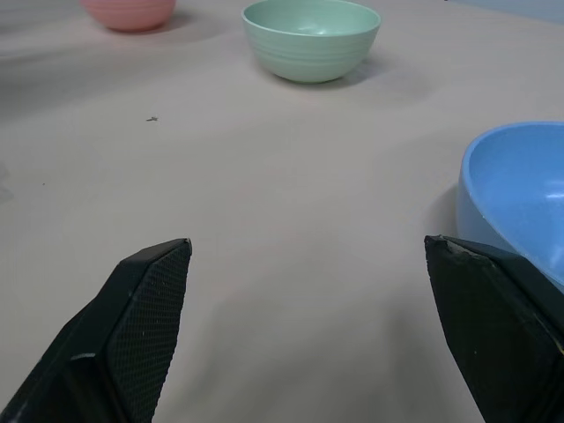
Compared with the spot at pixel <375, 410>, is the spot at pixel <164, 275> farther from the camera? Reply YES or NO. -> NO.
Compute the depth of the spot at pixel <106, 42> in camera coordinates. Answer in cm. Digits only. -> 40.3
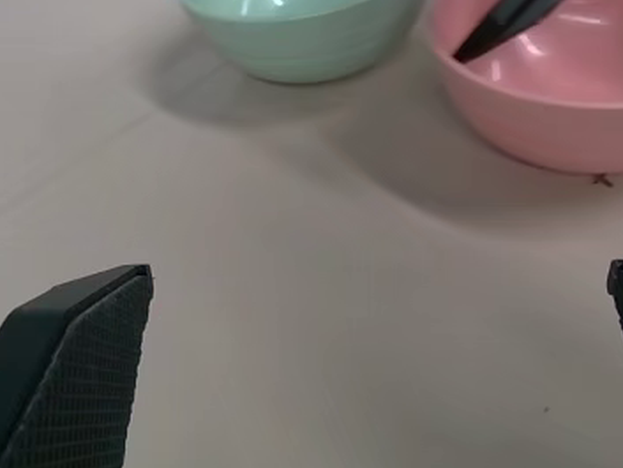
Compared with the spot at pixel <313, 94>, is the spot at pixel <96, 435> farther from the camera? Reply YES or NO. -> NO.
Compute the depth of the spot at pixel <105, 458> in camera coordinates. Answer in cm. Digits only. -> 8.0
